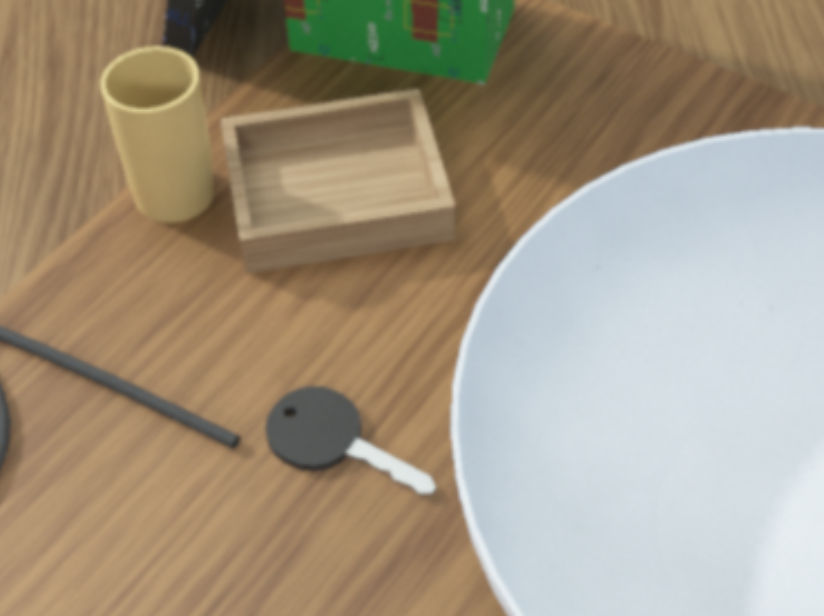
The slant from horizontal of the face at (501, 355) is 58°.
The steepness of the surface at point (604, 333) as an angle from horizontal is 37°.
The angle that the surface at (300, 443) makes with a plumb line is 90°.
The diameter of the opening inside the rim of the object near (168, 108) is 3 centimeters.
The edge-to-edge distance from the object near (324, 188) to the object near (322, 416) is 5 centimeters.
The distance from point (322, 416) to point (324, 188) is 9 centimeters.
